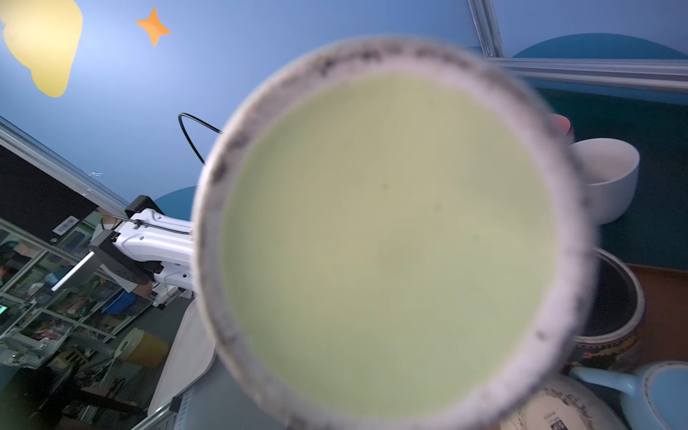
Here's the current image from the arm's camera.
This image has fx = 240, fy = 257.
Q: What is the distance between point (138,35) and point (352,330), measured point to point? Give it in cm. Roughly is fine.
A: 71
Q: what is distance of point (164,30) to the camera
Give it in cm. Roughly is fine.
A: 51
Q: Is it the case that point (581,359) lies farther from the camera than point (352,330)? Answer yes or no.
A: Yes
Q: Looking at this photo, is point (138,35) or point (604,332) farther from where the picture was taken?
A: point (138,35)
Q: Work out how much farther point (278,23) lies from the camera than point (146,240) does. Give it in cm. Roughly is fine.
A: 18
